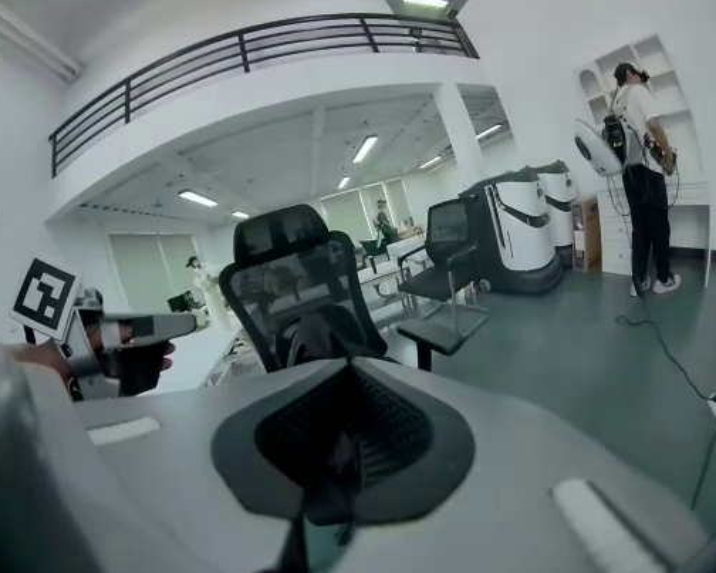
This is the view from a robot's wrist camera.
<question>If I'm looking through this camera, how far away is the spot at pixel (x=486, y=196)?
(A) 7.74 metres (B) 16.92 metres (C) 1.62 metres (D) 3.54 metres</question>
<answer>(C) 1.62 metres</answer>
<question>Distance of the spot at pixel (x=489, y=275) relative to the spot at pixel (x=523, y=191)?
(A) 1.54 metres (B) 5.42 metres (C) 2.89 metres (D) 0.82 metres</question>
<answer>(D) 0.82 metres</answer>
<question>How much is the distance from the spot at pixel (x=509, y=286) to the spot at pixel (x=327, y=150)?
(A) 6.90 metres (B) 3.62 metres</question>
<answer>(B) 3.62 metres</answer>
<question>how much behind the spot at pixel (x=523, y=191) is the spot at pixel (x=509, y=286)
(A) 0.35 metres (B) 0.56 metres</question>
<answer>(A) 0.35 metres</answer>
